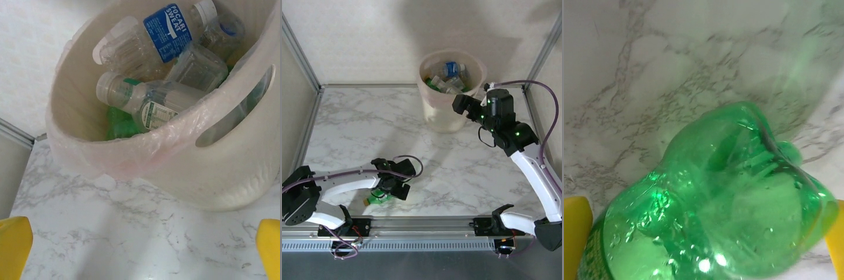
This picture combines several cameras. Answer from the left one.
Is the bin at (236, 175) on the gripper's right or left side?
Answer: Right
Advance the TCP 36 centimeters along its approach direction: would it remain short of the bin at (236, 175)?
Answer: No
